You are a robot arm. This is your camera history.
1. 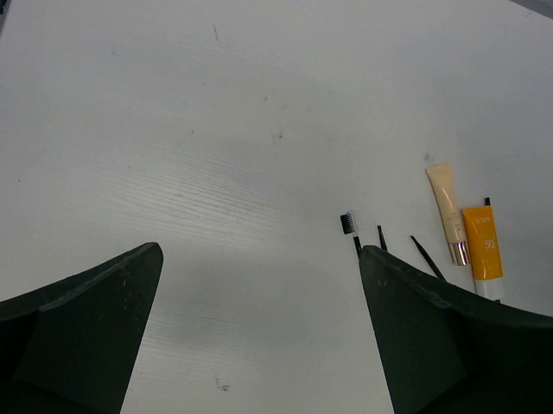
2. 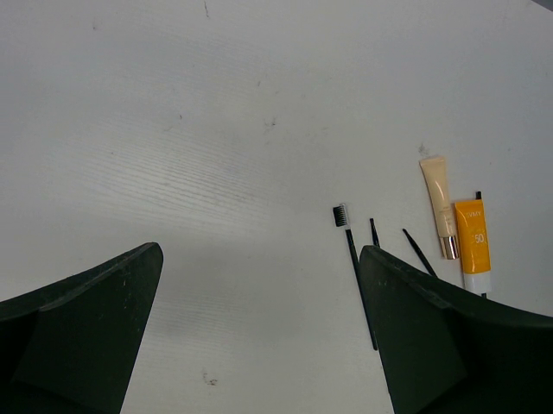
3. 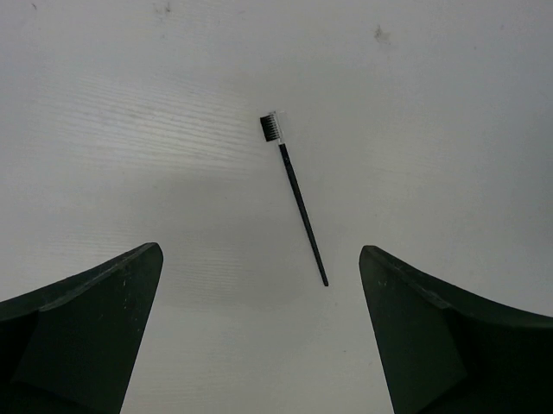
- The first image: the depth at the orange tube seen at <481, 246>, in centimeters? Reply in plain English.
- 40.8cm, roughly.
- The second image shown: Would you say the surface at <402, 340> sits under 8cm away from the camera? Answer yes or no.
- no
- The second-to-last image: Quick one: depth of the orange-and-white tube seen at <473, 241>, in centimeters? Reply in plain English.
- The orange-and-white tube seen at <473, 241> sits about 40.9cm away.
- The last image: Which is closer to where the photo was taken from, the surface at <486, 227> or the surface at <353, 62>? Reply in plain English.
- Should be the surface at <353, 62>.
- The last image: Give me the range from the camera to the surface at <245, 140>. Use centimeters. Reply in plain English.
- 29.5cm or so.
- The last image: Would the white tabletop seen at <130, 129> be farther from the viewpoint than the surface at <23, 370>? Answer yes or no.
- yes
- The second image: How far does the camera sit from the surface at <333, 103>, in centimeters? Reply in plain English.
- Close to 37.6cm.
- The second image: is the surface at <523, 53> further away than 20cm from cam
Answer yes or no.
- yes
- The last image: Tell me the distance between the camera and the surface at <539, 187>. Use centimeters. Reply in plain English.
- Around 38.5cm.
